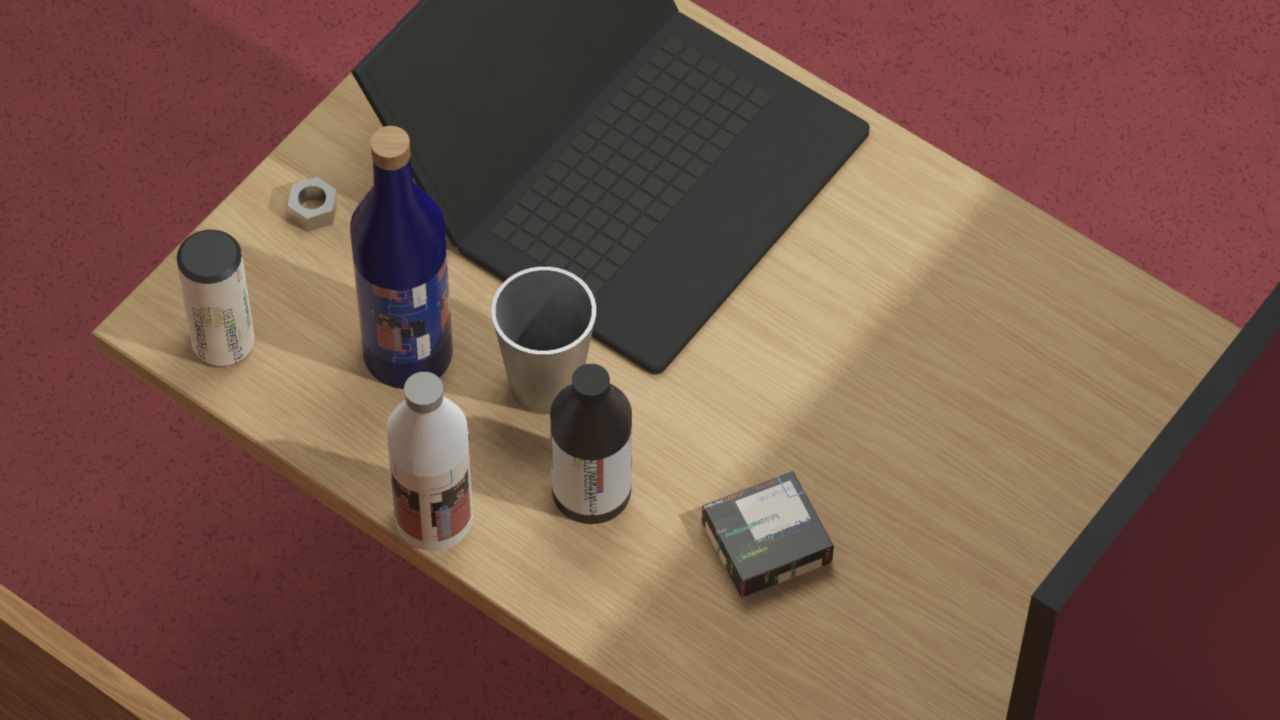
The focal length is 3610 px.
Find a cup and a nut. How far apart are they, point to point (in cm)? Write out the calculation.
Cup: pixel (542, 332), depth ≈ 302.0 cm
Nut: pixel (311, 193), depth ≈ 312.4 cm
Gap in the image plane ≈ 23.6 cm
Depth gap = 312.4 − 302.0 = 10.4 cm
Straight-line distance = √(gap in the image plane² + depth gap²) = √(23.6² + 10.4²) = 25.8 cm
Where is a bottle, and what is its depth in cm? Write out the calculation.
Location: (591, 447)
Edges: (551, 443), (631, 443)
Size in the image = 631 − 551 = 80 px
Actual size ≈ 6.4 cm
Distance from the camera = focal length × actual size ÷ size in the image = 3610 × 6.4 ÷ 80 = 288.8 cm
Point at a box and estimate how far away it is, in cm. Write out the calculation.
Location: (767, 534)
Edges: (718, 553), (816, 514)
Size in the image = √((816 − 718)² + (553 − 514)²) = 105 px
Actual size ≈ 8.7 cm
Distance from the camera = focal length × actual size ÷ size in the image = 3610 × 8.7 ÷ 105 = 299.1 cm
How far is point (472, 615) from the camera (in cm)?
363.4
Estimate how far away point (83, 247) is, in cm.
386.9
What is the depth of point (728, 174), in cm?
313.5
